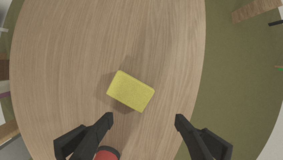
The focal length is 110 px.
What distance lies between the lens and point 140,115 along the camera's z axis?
28.8cm

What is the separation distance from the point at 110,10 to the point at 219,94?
1.24 metres

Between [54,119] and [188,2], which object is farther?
[54,119]

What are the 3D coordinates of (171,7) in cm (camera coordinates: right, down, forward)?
(8.7, -21.3, 25.0)

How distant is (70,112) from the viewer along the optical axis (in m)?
0.29

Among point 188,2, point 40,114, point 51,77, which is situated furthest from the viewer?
point 40,114

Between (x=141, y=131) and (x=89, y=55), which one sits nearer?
(x=89, y=55)

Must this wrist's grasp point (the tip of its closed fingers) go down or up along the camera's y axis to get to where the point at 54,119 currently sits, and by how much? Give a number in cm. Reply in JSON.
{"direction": "down", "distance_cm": 9.7}

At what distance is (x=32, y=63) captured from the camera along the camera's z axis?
270 mm

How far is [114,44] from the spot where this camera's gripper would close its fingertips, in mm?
208

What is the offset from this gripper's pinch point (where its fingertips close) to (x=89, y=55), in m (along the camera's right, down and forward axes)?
(-0.151, -0.127, 0.122)

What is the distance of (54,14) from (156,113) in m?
0.51

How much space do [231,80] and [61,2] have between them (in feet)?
5.11

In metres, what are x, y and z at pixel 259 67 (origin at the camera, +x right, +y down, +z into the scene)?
(1.874, -0.193, 0.904)

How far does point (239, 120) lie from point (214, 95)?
784 millimetres

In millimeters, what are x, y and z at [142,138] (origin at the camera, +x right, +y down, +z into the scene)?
(3, 182, 298)

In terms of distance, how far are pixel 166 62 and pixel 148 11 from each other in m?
0.16

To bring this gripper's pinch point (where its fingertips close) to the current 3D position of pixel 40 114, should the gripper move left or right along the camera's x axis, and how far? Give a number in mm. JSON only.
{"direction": "left", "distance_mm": 456}

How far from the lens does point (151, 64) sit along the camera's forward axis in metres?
0.27

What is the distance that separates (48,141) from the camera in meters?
0.32

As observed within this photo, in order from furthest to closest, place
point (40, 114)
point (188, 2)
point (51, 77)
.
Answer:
point (40, 114) → point (51, 77) → point (188, 2)

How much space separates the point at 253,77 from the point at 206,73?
3.276ft

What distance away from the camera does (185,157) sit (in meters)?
1.05

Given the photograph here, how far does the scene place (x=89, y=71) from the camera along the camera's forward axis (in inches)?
10.79

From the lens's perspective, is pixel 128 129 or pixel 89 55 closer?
pixel 89 55

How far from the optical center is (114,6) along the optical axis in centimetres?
25.1

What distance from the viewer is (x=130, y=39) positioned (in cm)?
26.3
